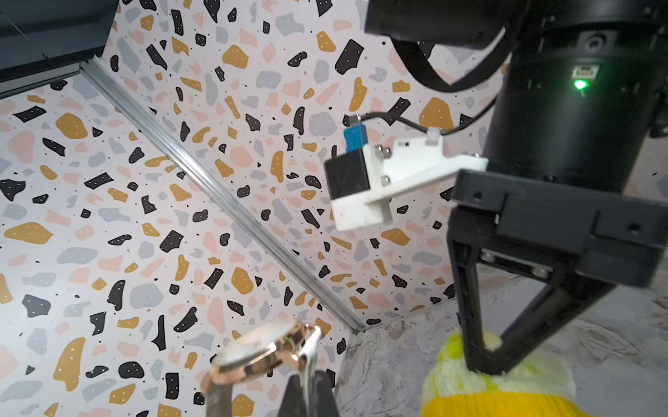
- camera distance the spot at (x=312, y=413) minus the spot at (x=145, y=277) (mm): -501
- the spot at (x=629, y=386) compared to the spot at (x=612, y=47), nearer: spot at (x=612, y=47)
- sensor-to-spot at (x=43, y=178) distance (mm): 531
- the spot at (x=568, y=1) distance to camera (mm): 129
